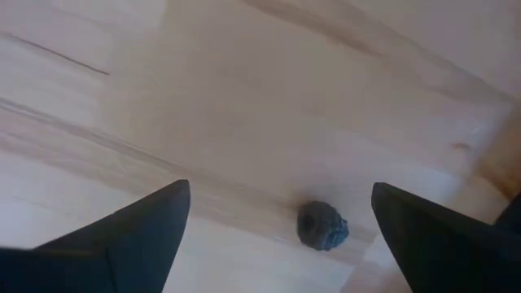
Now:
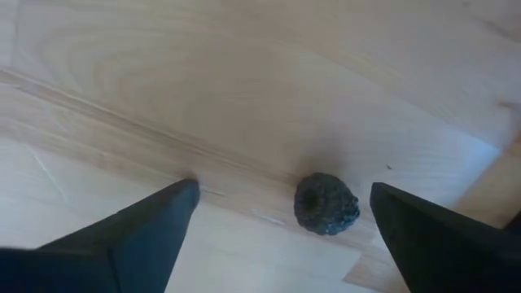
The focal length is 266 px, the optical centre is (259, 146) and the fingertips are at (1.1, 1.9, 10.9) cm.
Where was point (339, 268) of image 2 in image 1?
[337, 278]
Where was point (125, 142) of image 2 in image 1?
[167, 179]
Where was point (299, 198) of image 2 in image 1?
[301, 221]
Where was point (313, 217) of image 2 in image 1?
[310, 236]
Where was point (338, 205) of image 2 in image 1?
[330, 226]
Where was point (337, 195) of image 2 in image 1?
[329, 218]
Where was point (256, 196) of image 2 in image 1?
[266, 219]
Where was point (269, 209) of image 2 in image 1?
[275, 229]
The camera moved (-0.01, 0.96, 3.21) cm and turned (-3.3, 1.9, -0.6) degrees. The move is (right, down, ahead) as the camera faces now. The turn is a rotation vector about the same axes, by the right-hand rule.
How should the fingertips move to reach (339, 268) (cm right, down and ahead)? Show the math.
Same point in image 1: (337, 278)
Lens distortion: small
Corrected for the turn = (337, 278) rotated by (3.3, -1.9, 0.6) degrees = (324, 259)
Shift in x = 324 − 339 = -15 px
Pixels from centre = 324 − 259 = 65 px
Depth = (focal length × move right − pixels from centre × move ahead) / shift = (266 × (-0.01) − 65 × 3.21) / (-15) = (-2.66 − 208.65) / (-15) = -211.31 / (-15) = 14.1 cm
Right of the camera = (x − centre x) × depth / focal length = (339 − 259) × 14.1 / 266 = 4.2 cm
Down from the camera = (y − centre y) × depth / focal length = (268 − 146) × 14.1 / 266 = 6.5 cm
From the fingertips = (right, down, depth) − fingertips = (4.2, 6.5, 14.1) − (1.1, 1.9, 10.9) = (3.1, 4.6, 3.2) cm
Would closing now pinch that exact spot? no
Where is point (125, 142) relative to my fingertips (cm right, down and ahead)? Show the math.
Same point in image 1: (167, 179)
Lens distortion: small
Corrected for the turn = (167, 179) rotated by (3.3, -1.9, 0.6) degrees = (157, 163)
Shift in x = 157 − 125 = 32 px
Pixels from centre = 157 − 259 = -102 px
Depth = (focal length × move right − pixels from centre × move ahead) / shift = (266 × (-0.01) − (-102) × 3.21) / 32 = (-2.66 − (-327.42)) / 32 = 324.76 / 32 = 10.1 cm
Right of the camera = (x − centre x) × depth / focal length = (125 − 259) × 10.1 / 266 = -5.1 cm
Down from the camera = (y − centre y) × depth / focal length = (142 − 146) × 10.1 / 266 = -0.2 cm
From the fingertips = (right, down, depth) − fingertips = (-5.1, -0.2, 10.1) − (1.1, 1.9, 10.9) = (-6.2, -2.1, -0.8) cm
Would closing now pinch that exact spot? no
